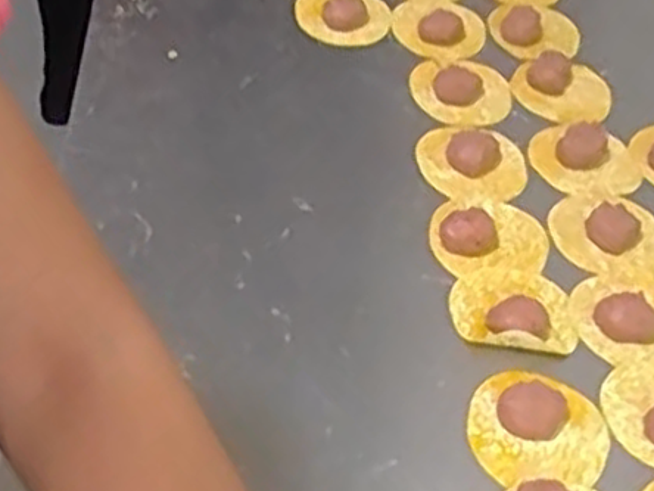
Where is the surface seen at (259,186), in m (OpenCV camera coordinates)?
(-0.048, -0.042, 0.702)

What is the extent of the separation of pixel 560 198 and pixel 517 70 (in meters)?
0.156

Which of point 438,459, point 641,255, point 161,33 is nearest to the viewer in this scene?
point 438,459

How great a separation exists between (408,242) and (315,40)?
240mm

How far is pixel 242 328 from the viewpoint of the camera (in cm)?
61.6

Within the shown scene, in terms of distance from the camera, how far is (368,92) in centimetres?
80.0

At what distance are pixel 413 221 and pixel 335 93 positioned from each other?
154mm

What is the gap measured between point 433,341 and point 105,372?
332 millimetres

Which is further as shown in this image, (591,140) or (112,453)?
(591,140)

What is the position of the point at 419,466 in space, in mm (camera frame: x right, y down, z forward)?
(52, 126, 561)

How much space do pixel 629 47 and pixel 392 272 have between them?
0.463 meters

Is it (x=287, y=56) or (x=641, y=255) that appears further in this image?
(x=287, y=56)

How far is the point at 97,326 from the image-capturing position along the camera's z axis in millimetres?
326

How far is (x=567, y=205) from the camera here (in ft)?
2.380

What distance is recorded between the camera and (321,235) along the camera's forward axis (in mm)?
677

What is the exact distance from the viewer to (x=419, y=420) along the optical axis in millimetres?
580

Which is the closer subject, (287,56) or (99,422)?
(99,422)

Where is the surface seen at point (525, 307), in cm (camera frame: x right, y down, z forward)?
(12.5, 3.9, 62.5)

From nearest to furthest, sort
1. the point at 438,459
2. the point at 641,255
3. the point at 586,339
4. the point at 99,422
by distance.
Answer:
1. the point at 99,422
2. the point at 438,459
3. the point at 586,339
4. the point at 641,255

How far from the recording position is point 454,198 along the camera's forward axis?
0.712 m

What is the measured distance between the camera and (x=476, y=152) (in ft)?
2.445

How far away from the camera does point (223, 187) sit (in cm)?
69.5

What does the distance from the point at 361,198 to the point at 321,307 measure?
10.3 cm
